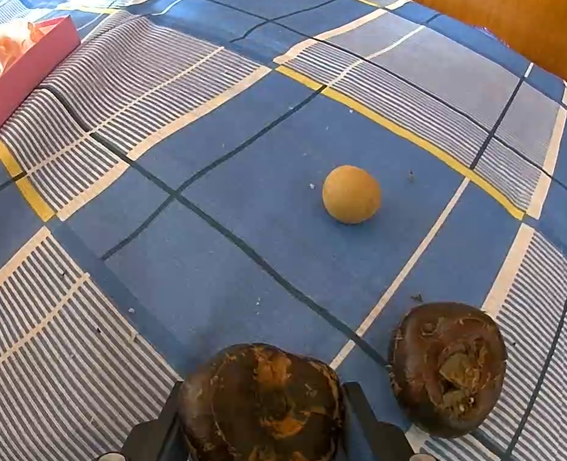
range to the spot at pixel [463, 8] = 12.2 in
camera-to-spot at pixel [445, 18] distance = 11.5 in
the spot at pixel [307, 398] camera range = 3.8 in
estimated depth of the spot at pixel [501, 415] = 4.4 in
